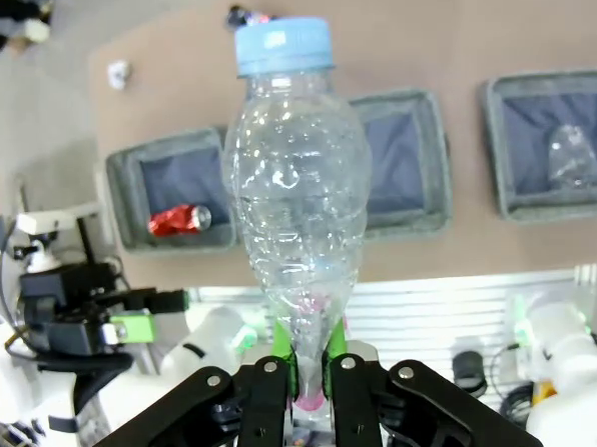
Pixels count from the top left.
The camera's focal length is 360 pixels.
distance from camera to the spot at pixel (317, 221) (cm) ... 10.4
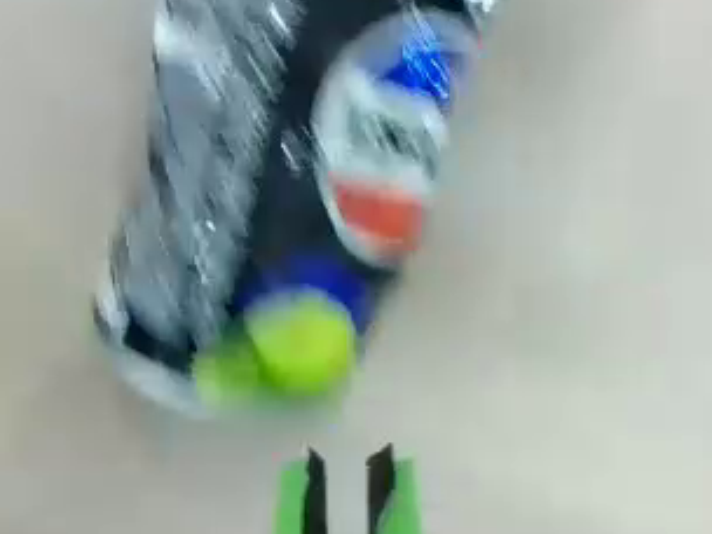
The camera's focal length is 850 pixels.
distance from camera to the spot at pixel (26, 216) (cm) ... 16.8
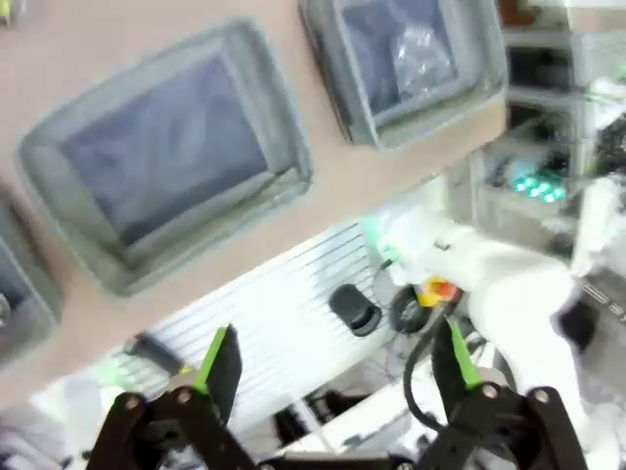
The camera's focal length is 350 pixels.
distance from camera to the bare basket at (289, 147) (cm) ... 43.3
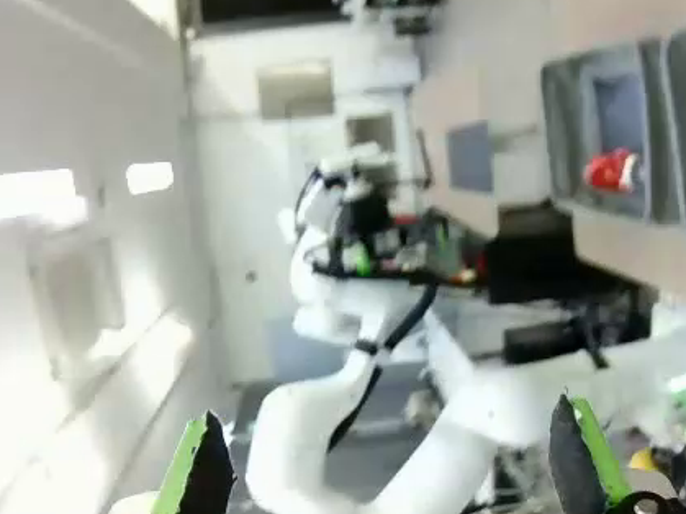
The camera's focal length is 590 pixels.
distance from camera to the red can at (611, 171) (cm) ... 73.6
